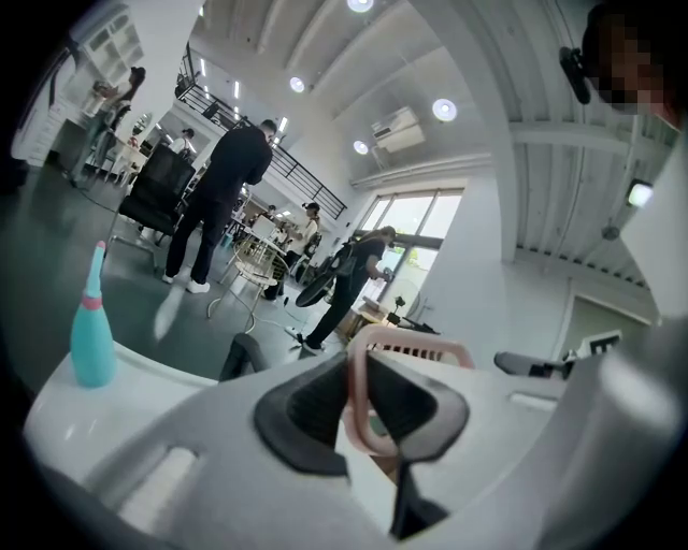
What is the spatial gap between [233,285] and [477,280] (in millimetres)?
3541

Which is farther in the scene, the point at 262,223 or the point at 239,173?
the point at 262,223

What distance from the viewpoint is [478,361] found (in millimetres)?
1713

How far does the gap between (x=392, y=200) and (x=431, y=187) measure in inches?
55.82

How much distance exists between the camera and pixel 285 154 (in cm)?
463.2

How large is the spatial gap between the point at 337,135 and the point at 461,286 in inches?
260.40

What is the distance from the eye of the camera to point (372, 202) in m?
5.622

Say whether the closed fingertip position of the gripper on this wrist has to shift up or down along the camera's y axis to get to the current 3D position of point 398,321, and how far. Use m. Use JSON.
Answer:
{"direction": "down", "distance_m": 0.530}

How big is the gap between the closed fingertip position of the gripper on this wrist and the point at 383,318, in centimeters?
292.5

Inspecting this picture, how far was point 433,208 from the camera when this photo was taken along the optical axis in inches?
152.64

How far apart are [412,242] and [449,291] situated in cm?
168.7

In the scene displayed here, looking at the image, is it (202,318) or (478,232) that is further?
(478,232)

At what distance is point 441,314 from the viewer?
238.8 centimetres

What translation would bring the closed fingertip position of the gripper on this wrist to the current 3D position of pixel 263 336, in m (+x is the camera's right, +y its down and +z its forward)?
(-0.789, 0.533, 1.176)

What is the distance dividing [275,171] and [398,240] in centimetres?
443.7

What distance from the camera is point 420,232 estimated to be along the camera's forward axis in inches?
150.59

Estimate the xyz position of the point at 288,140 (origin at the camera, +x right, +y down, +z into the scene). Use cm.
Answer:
(-221.6, -464.0, 458.4)

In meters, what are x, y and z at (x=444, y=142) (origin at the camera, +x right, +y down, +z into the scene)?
(2.582, -3.593, 3.418)

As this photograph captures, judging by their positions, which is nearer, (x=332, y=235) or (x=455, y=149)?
(x=455, y=149)

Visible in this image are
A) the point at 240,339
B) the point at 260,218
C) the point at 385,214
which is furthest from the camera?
the point at 385,214

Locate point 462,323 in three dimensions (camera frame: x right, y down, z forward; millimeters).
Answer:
(1674, 794, 2099)

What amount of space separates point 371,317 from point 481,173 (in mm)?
4125

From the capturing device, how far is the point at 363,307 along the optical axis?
124.22 inches

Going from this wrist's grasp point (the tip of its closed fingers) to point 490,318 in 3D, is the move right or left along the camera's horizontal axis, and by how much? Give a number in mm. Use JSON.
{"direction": "right", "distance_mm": 1986}

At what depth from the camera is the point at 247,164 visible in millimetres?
1013

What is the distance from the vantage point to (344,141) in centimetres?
539.2

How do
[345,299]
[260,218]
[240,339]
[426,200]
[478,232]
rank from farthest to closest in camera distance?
[426,200], [478,232], [260,218], [345,299], [240,339]
